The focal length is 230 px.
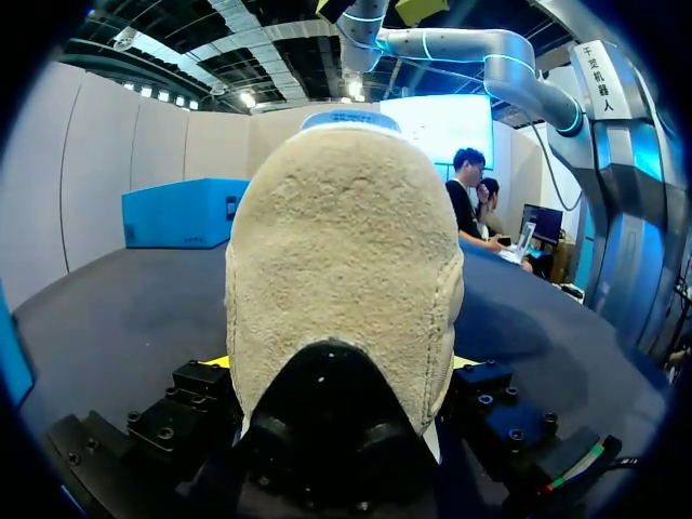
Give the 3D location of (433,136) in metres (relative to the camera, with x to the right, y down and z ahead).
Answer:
(0.757, -1.087, 1.617)

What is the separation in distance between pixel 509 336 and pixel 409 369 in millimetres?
182

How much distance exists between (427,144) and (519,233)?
5.147 feet

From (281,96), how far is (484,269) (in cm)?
499.7

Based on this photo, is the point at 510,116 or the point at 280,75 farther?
the point at 280,75

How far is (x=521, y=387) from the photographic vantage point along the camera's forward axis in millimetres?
104

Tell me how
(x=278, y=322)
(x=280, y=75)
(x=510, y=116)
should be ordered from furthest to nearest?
(x=280, y=75) > (x=510, y=116) > (x=278, y=322)

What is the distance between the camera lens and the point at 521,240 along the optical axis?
3.814ft

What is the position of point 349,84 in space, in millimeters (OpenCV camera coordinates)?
(111, -3345, 3284)

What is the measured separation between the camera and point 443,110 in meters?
1.468

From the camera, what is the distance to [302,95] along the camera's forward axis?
11.454 ft

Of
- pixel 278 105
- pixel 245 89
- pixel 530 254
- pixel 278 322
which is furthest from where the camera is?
pixel 278 105

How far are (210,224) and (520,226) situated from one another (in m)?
2.921

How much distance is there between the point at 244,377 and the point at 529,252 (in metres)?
2.511

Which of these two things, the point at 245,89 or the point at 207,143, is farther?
the point at 245,89

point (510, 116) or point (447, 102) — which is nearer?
point (447, 102)

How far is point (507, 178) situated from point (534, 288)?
2.446 metres

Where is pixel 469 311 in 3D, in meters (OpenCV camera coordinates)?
(0.133, 0.050, 0.213)

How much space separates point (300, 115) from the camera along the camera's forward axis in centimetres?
213.1

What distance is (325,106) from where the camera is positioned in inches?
80.65

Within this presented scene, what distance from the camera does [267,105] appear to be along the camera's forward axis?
3653mm

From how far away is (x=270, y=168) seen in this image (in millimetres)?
54

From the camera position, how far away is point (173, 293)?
212mm
